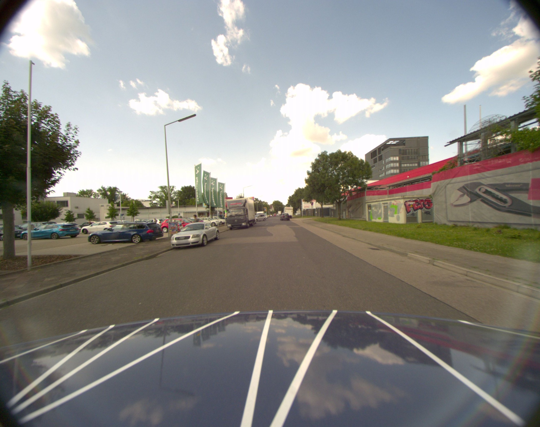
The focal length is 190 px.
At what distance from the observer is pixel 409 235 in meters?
11.2

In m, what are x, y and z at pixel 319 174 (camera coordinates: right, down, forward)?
(7.06, -5.92, 27.53)

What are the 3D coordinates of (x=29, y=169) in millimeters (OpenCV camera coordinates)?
(-9856, -1860, 7719)

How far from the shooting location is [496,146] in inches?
408

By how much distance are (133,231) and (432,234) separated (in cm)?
1862

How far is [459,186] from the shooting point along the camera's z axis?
496 inches

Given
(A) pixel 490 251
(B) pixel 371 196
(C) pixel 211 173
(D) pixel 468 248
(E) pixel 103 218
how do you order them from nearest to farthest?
(A) pixel 490 251 → (D) pixel 468 248 → (C) pixel 211 173 → (B) pixel 371 196 → (E) pixel 103 218

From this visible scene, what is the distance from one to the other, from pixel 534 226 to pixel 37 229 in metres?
35.4

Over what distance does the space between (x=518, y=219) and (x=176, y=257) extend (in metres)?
16.9

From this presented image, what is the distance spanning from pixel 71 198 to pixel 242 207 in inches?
2442

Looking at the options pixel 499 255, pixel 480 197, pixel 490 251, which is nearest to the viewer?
pixel 499 255

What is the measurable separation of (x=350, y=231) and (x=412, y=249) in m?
7.96

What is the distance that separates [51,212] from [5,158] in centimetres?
3923

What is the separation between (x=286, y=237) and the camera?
43.6ft

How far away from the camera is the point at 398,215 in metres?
19.2

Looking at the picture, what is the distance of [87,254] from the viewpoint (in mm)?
9994

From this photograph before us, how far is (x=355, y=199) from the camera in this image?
1158 inches

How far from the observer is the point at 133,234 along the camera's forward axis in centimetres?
1240

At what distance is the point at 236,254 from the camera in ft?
26.9

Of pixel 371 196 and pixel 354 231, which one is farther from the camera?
pixel 371 196

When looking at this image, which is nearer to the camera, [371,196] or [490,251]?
[490,251]

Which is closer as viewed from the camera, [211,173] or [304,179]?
[211,173]

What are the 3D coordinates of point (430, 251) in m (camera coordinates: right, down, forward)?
(6.62, 1.48, 7.87)
